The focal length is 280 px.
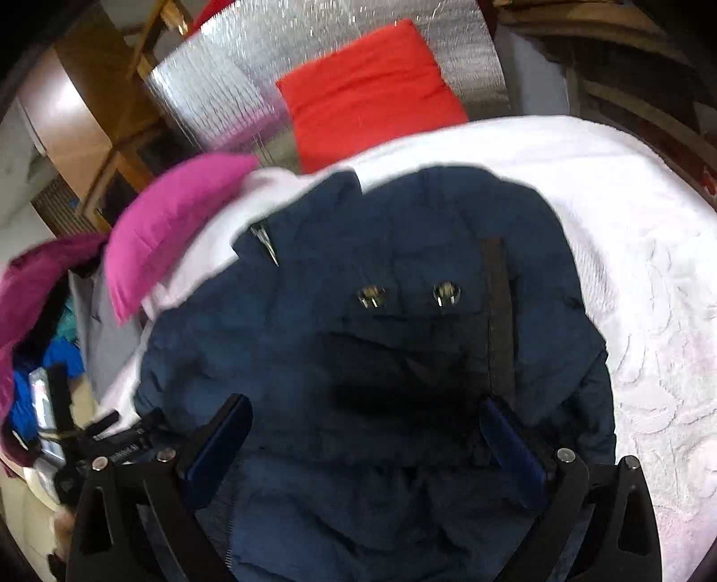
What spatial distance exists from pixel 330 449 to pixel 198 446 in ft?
0.269

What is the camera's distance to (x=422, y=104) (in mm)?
443

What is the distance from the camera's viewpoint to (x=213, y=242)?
437mm

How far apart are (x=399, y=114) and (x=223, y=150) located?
62.6 centimetres

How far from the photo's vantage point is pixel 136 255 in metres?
0.357

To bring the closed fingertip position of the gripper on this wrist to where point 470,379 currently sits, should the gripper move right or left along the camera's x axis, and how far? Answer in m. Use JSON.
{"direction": "right", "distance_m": 0.048}

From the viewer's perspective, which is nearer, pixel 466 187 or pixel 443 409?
pixel 443 409

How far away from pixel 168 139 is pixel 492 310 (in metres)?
1.096

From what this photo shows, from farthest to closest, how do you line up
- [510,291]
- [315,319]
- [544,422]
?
1. [315,319]
2. [510,291]
3. [544,422]

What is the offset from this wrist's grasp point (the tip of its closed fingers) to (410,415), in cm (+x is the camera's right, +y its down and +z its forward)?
(2.2, 1.1, -0.5)

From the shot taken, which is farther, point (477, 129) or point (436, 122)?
point (436, 122)

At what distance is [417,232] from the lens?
0.196 meters

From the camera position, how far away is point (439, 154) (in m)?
0.344

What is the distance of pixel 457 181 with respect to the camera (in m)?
0.201

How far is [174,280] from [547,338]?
0.608m

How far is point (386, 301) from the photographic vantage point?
0.480 ft

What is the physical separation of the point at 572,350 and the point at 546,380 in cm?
1.9

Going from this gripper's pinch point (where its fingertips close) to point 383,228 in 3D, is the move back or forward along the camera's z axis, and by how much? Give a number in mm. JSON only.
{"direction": "forward", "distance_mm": 93}

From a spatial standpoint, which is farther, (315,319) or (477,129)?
(477,129)

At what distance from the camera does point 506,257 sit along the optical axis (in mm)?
137

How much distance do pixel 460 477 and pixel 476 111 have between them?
85.1 centimetres

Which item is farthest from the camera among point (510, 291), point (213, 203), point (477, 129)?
point (213, 203)

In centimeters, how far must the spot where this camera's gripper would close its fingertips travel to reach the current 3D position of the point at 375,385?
0.6

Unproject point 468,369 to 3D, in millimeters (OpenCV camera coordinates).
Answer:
(48, 25, 118)

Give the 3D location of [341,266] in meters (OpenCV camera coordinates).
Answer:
(-0.013, -0.030, 0.167)

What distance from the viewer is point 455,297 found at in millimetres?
134

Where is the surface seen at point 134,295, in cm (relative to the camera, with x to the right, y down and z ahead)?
(-42.5, -3.7, 38.1)
